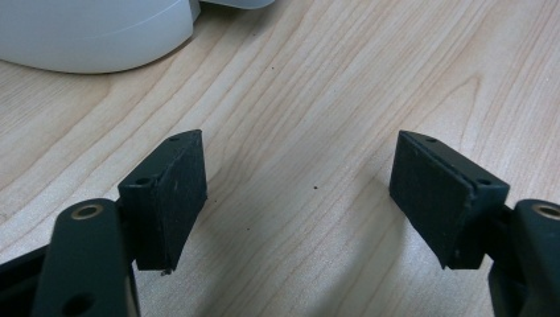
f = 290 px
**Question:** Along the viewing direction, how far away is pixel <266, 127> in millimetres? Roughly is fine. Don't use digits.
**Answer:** One hundred sixteen millimetres

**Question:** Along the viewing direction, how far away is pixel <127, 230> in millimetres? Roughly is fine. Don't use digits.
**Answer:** Sixty-four millimetres

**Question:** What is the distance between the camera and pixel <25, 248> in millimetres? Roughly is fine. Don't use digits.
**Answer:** Ninety-four millimetres

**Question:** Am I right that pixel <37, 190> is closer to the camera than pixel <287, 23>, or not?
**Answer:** Yes

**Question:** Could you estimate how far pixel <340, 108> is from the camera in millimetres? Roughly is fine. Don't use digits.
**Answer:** One hundred twenty millimetres

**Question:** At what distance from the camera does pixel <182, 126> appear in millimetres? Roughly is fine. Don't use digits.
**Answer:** One hundred fifteen millimetres

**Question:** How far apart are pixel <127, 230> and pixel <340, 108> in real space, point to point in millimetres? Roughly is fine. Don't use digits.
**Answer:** Ninety millimetres

